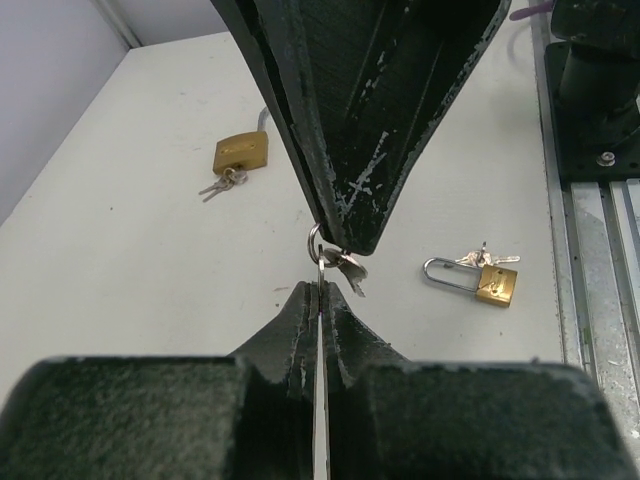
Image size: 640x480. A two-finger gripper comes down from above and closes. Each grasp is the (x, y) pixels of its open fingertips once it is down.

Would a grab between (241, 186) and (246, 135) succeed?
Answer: Yes

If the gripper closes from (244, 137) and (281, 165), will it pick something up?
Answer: No

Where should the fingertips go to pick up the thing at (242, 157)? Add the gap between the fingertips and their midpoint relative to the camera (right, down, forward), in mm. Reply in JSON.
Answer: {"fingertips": [[210, 167], [276, 151]], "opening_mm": 88, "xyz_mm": [-96, -104, 484]}

